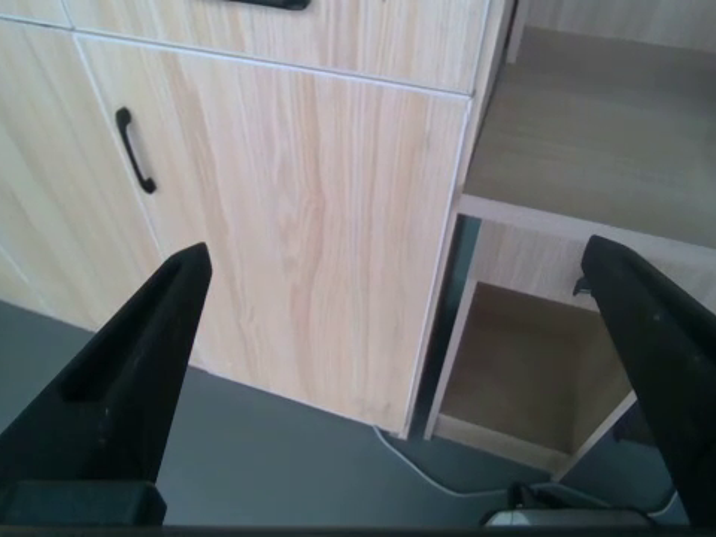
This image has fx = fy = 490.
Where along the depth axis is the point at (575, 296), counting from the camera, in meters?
0.583m
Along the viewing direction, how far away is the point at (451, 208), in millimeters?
569mm
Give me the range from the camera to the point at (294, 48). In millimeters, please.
488mm
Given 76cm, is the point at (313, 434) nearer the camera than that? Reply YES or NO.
NO
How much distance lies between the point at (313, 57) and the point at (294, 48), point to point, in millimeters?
21mm
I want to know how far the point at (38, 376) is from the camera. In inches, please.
47.1in
